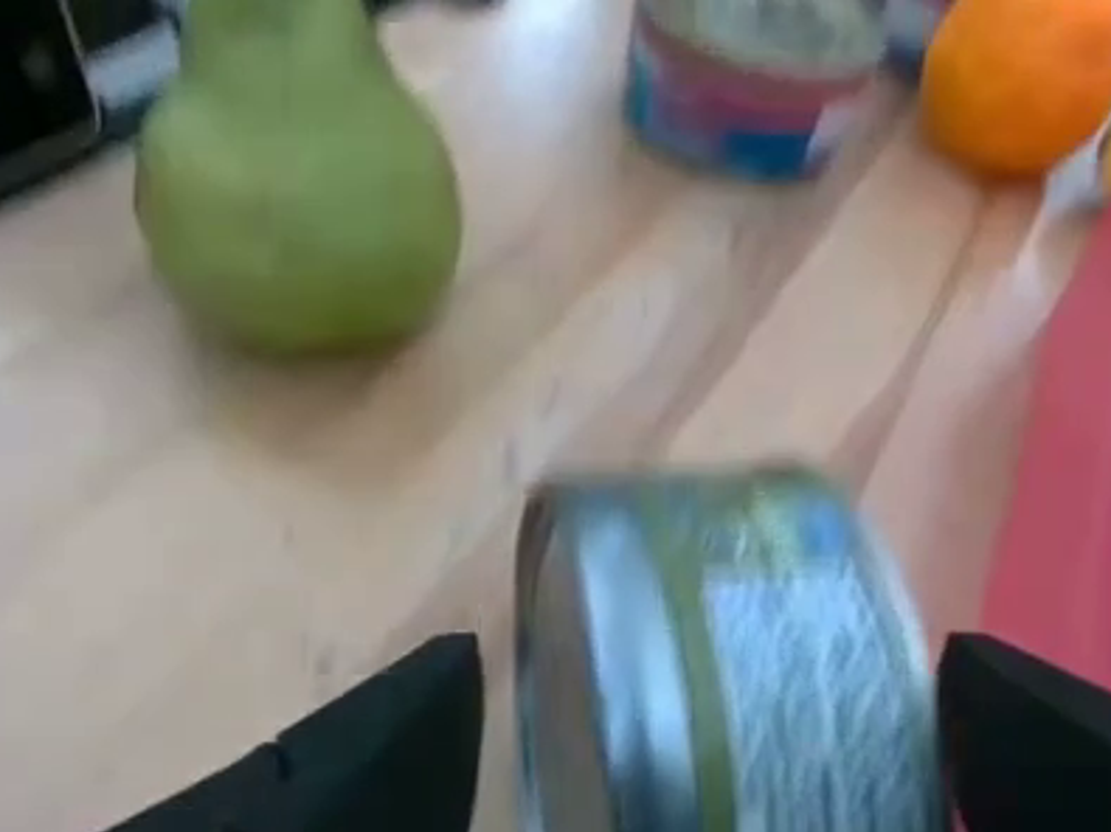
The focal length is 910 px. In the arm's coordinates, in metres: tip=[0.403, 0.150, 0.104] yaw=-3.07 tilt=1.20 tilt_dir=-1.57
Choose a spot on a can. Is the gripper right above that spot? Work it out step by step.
Can: at (727, 737)
Going straight down, the gripper lands at: (705, 661)
Gap right in the picture ≈ -0.001 m
Gap up in the picture ≈ -0.016 m
Picture right, in the arm's axes = (cos(yaw), sin(yaw)) = (cos(-3.07), sin(-3.07)) = (-0.997, -0.072)
Picture up, in the arm's axes = (-sin(yaw), cos(yaw)) = (0.072, -0.997)
Move = gap right × picture right + gap up × picture up = -0.001 × (-0.997, -0.072) + (-0.016) × (0.072, -0.997) = (0.000, 0.016) m
New position = tip + move = (0.403, 0.150) + (0.000, 0.016) = (0.403, 0.166) m
Distance to move = √(0.000² + 0.016²) = 0.016 m
Lined up (within 0.02 m)? 0.016 < 0.02, so yes
